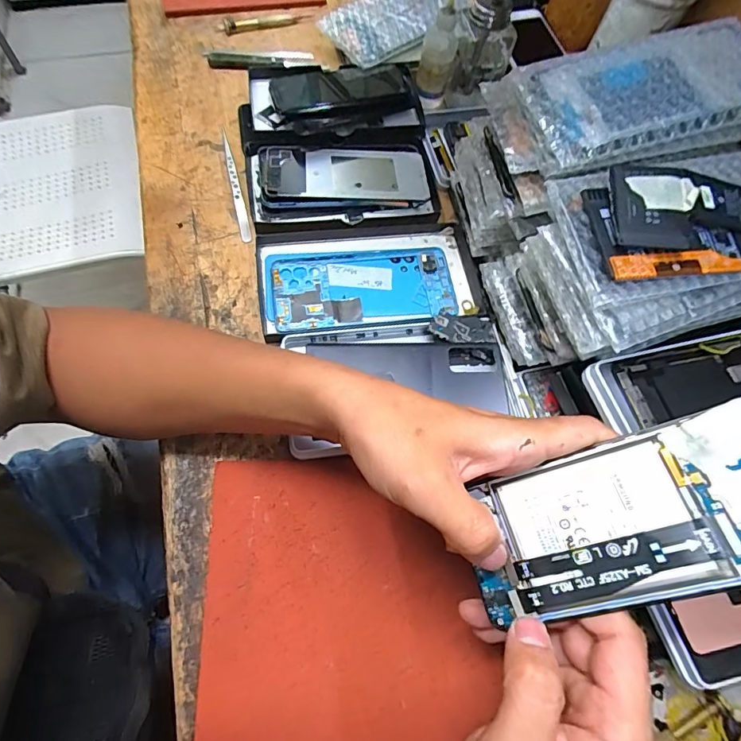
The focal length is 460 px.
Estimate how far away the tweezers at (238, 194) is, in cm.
44.8
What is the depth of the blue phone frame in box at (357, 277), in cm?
41.5
